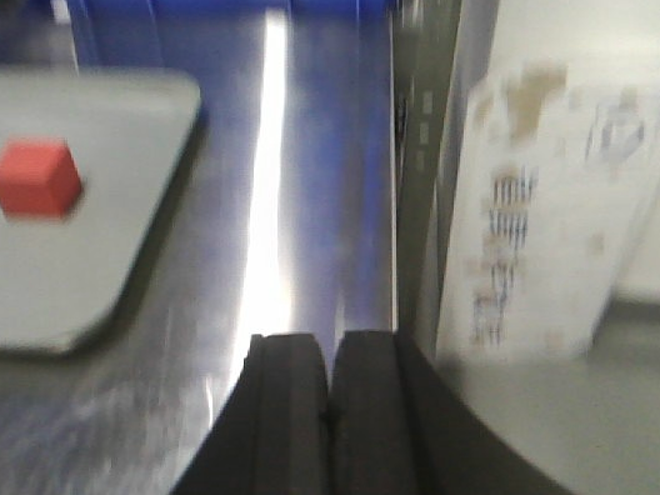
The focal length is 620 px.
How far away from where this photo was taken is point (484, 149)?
893mm

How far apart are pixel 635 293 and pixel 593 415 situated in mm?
233

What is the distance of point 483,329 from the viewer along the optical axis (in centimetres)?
114.7

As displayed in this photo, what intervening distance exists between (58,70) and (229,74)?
0.143 metres

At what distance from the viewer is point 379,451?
0.271 ft

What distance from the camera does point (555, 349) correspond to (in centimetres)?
119.0

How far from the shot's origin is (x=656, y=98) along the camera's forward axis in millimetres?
839

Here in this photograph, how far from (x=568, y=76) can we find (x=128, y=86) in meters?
0.600

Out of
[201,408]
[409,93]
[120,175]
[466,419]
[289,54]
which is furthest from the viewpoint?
[409,93]

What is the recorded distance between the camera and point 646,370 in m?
1.142

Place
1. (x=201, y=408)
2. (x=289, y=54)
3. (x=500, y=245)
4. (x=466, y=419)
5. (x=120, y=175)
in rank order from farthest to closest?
(x=500, y=245) > (x=289, y=54) > (x=120, y=175) > (x=201, y=408) > (x=466, y=419)

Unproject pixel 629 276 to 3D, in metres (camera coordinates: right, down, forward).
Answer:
(0.526, 0.051, 1.109)

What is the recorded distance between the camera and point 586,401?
110.8cm

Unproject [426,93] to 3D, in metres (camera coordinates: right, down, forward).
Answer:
(0.120, -0.191, 0.757)

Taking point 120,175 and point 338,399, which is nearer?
point 338,399

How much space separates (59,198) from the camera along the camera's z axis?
36.5 cm

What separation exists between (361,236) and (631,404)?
3.069 ft

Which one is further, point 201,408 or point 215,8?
point 215,8

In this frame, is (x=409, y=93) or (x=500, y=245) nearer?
(x=409, y=93)

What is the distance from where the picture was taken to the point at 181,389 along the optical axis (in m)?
0.295

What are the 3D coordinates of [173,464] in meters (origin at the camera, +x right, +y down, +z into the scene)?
(-0.066, 0.091, 0.271)

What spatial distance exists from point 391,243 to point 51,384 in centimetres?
18.8

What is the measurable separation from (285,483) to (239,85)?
0.438m
